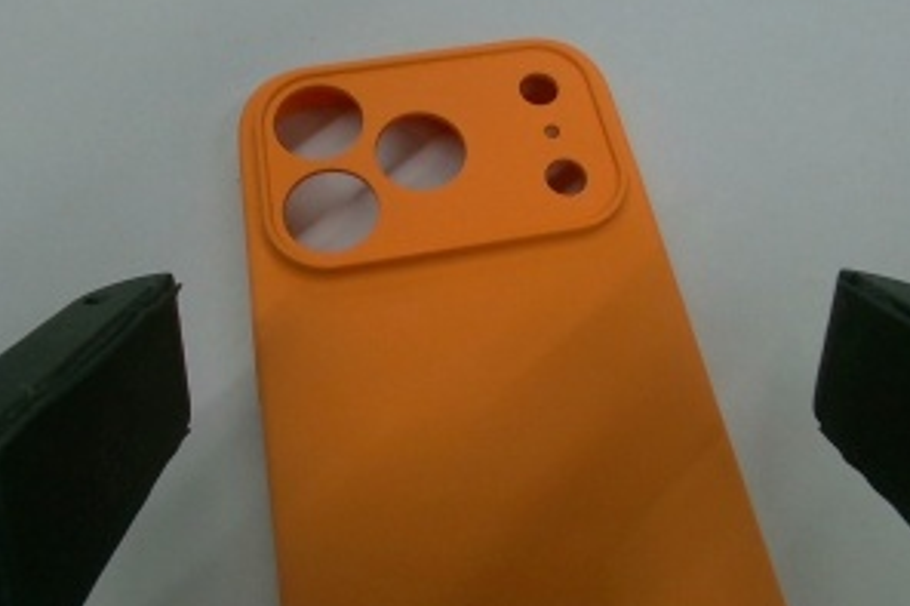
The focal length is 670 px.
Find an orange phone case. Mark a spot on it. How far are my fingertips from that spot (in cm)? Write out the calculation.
Where the fingertips would meet: at (487, 302), depth ~ 11.4 cm
Orange phone case: at (487, 352), depth ~ 11.4 cm
Forward = object depth - fingertip depth = 11.4 - 11.4 = 0.0 cm
Right of the fingertips ~ 0.0 cm
Down from the fingertips ~ 0.8 cm
Total distance = sqrt(forward**2 + right**2 + down**2) = sqrt(0.0**2 + 0.0**2 + 0.8**2) = 0.8 cm
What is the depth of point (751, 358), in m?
0.126
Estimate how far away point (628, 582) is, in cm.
10.1
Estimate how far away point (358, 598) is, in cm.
9.9
